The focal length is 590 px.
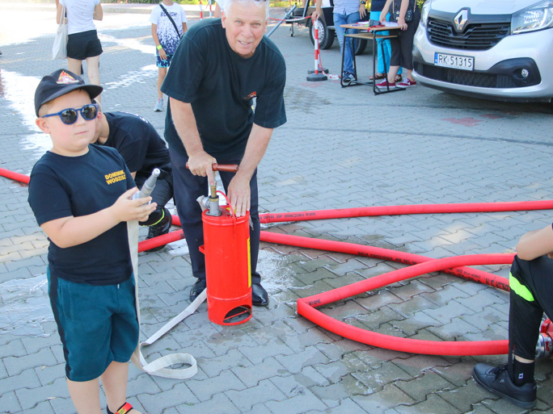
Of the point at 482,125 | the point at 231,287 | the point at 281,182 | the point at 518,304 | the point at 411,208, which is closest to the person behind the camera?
the point at 518,304

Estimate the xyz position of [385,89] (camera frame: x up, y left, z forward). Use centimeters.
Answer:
(182, -169, 922)

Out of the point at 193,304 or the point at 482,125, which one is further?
the point at 482,125

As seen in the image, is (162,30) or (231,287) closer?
(231,287)

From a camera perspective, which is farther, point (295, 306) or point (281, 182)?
point (281, 182)

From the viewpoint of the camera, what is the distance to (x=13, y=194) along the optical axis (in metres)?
5.50

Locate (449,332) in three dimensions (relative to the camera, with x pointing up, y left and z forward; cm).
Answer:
(-70, -96, 328)

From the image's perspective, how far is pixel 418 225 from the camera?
4.65m

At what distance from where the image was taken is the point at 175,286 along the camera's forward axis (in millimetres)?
3900

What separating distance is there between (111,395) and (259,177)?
3.49 meters

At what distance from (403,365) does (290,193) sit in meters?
2.62

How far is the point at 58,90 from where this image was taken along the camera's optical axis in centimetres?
214

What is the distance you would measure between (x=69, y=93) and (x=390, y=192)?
362cm

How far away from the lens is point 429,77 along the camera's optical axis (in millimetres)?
7918

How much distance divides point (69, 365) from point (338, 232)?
263 centimetres

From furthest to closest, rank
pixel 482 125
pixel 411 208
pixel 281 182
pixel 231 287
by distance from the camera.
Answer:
pixel 482 125 → pixel 281 182 → pixel 411 208 → pixel 231 287

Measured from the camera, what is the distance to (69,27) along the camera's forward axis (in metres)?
7.84

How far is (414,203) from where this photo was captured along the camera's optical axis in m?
5.08

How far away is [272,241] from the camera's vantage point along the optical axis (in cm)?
435

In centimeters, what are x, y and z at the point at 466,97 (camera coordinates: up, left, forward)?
(164, -283, 883)

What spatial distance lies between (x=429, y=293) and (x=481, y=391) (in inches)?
38.1

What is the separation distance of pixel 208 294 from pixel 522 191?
3.16 metres

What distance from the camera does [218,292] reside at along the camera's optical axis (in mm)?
3340
